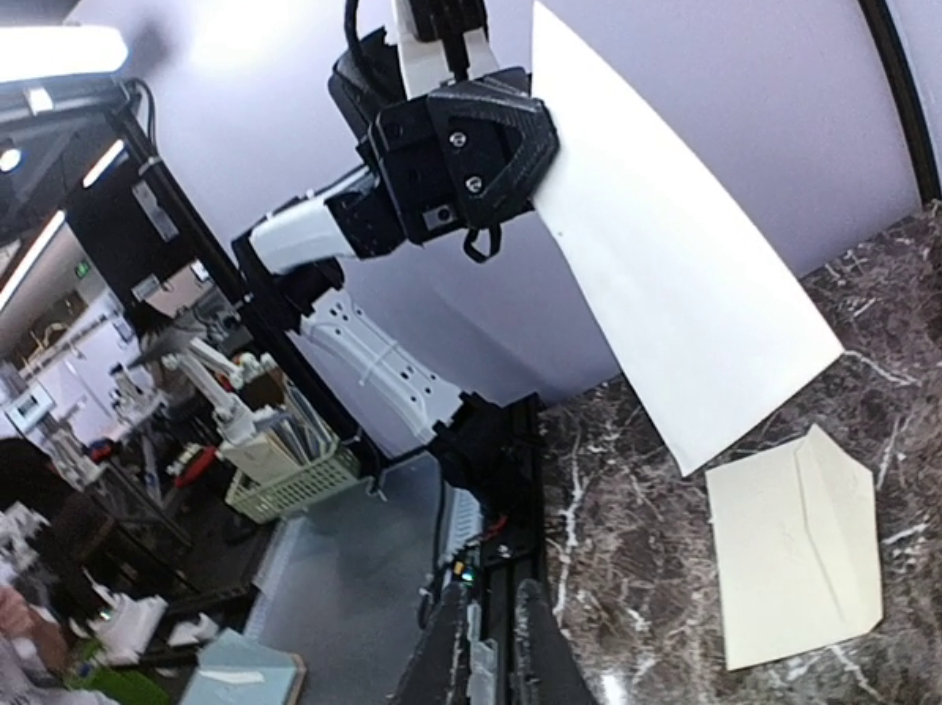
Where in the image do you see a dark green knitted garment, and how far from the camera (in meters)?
Not found
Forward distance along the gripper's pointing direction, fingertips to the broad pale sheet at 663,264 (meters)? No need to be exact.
0.07
